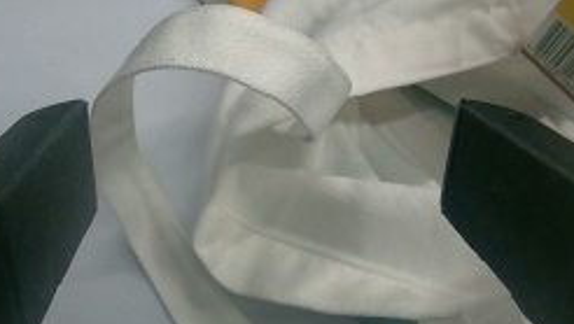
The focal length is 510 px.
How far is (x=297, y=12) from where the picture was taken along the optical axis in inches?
9.49

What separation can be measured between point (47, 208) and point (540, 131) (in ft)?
0.278

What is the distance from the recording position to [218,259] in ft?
0.629

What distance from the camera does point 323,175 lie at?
0.664ft

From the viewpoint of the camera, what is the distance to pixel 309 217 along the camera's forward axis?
0.199m

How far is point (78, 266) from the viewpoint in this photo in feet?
0.654

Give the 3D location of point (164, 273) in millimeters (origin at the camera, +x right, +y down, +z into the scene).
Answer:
(-50, 46, 205)

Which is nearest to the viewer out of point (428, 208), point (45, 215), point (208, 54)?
point (45, 215)

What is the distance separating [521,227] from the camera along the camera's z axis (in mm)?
87

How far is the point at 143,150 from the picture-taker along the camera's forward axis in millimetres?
244

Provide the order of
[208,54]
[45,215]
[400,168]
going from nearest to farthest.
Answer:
1. [45,215]
2. [208,54]
3. [400,168]

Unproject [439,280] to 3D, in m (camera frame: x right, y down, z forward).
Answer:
(0.051, 0.041, 0.179)

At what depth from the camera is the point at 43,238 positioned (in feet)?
0.253

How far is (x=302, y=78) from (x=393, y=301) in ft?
0.255

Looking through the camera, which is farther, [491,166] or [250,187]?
[250,187]

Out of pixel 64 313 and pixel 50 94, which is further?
pixel 50 94

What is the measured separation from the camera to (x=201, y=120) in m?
0.266

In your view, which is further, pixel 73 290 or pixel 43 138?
pixel 73 290

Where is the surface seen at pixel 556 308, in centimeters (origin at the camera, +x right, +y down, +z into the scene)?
(4.0, 2.2, 8.1)

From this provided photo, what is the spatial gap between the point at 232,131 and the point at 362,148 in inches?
3.27

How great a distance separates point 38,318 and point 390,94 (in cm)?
25.9

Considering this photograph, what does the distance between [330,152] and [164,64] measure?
102 millimetres

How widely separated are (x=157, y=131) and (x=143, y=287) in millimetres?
85
